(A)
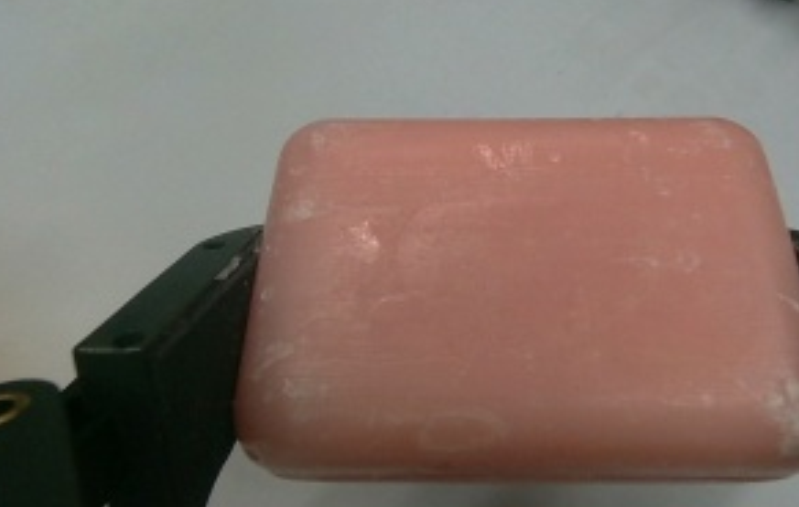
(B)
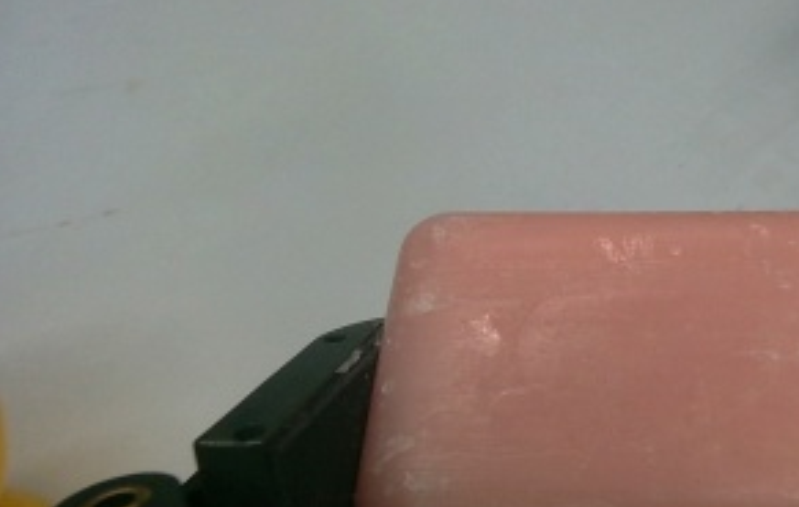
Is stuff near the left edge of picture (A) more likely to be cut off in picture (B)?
no
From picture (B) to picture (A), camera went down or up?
down
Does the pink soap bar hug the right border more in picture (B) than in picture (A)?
yes
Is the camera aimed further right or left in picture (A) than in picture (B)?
right
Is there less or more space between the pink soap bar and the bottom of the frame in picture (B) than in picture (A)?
less
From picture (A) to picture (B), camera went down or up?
up
